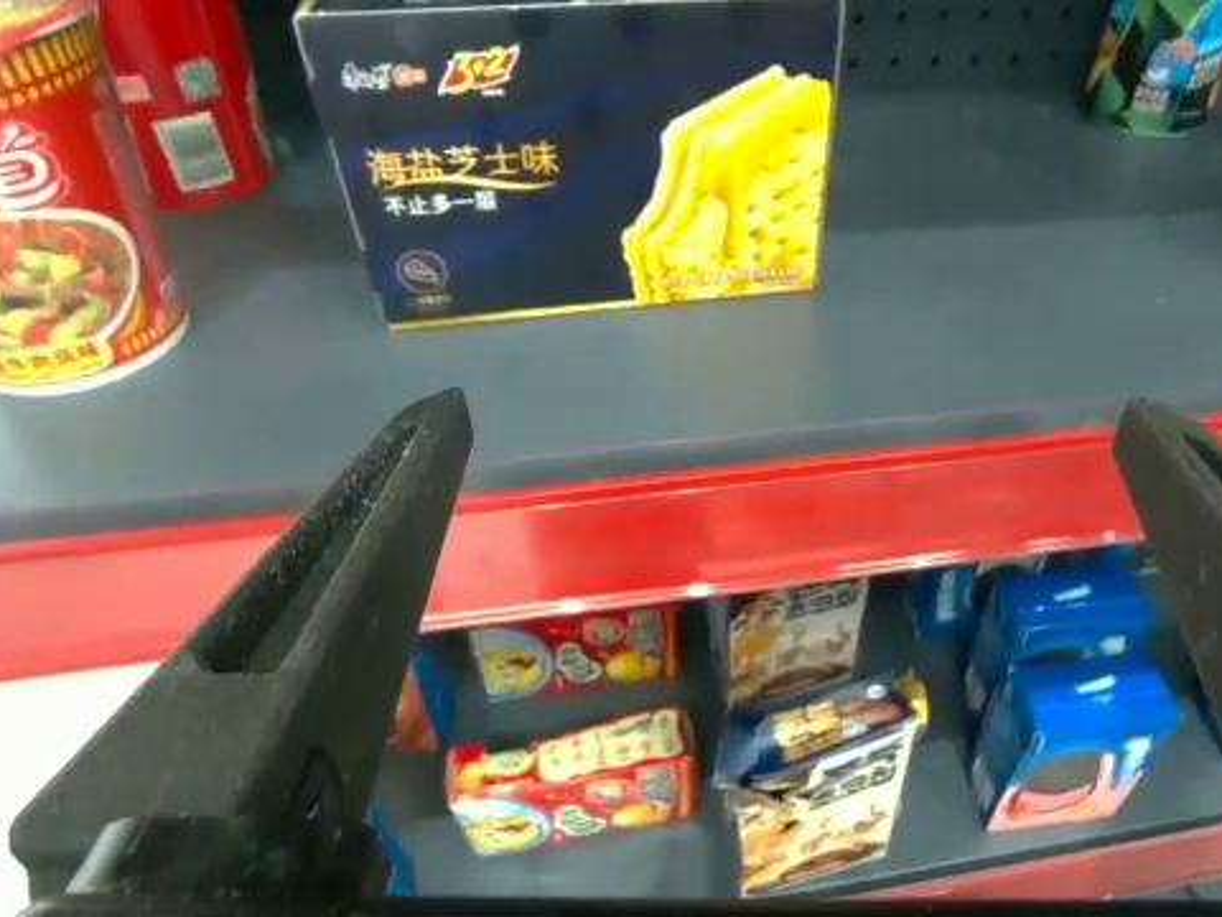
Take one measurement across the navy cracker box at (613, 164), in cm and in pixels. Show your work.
Actual span ≈ 15.6 cm
Edges: (334, 164), (828, 164)
Apparent span = 828 − 334 = 494 px
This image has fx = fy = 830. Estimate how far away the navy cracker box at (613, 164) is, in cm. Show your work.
Distance = focal length × actual span ÷ apparent span = 830 × 15.6 ÷ 494 = 26.2 cm
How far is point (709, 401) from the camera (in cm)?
26.3
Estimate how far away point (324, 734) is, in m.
0.08
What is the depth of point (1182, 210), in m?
0.37
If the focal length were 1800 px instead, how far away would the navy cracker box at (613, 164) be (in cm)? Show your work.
Distance = focal length × actual span ÷ apparent span = 1800 × 15.6 ÷ 494 = 56.8 cm
